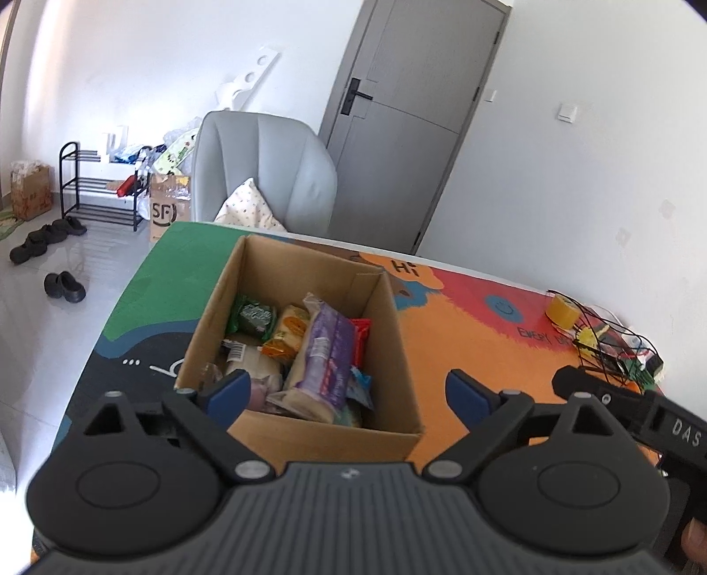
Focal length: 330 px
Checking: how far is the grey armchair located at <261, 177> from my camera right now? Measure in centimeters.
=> 89.9 centimeters.
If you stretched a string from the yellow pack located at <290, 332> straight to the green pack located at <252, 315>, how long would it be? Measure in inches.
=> 2.0 inches.
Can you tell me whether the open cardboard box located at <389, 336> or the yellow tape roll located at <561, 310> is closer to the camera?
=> The open cardboard box.
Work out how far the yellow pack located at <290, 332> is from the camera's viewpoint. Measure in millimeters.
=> 300 millimeters.
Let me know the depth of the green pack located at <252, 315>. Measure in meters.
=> 0.323 meters.
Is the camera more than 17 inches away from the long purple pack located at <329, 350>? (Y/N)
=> N.
